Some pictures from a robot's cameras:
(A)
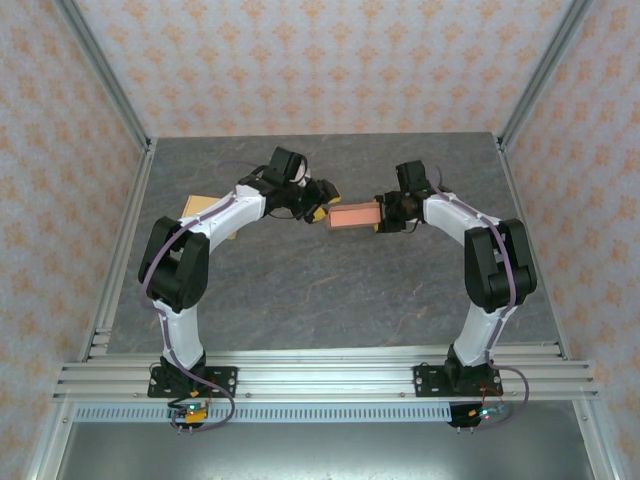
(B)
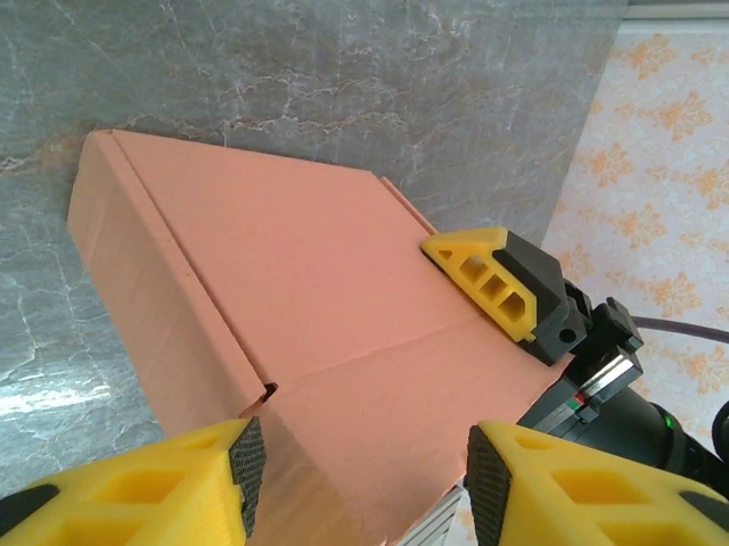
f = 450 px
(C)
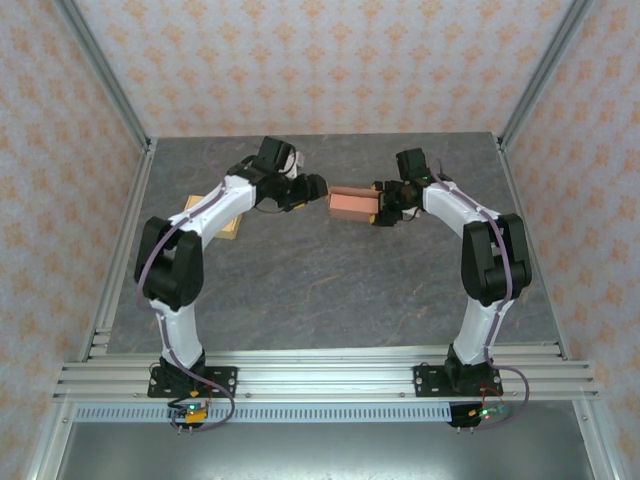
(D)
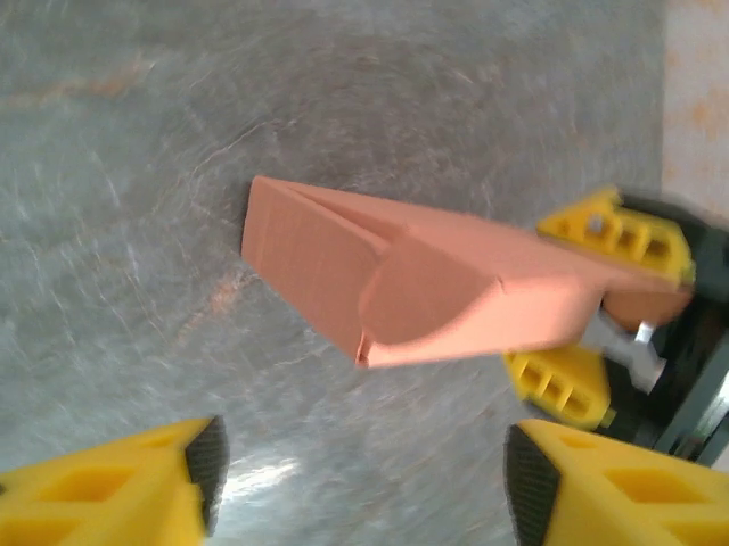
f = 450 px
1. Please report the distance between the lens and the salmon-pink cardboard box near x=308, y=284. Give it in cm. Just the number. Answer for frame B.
14.0
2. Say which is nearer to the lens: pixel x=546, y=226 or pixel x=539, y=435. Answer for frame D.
pixel x=539, y=435
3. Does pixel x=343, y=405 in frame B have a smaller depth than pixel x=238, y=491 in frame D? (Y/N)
Y
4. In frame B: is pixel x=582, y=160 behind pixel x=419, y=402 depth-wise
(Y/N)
Y
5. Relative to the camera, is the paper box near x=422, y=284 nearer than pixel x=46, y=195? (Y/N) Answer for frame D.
Y
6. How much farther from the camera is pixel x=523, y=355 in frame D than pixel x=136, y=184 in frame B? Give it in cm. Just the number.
8.7
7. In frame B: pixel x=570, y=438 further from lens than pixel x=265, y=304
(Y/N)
Y
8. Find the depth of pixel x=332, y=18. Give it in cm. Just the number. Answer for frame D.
23.9
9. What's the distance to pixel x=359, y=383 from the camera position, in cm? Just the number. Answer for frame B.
11.9
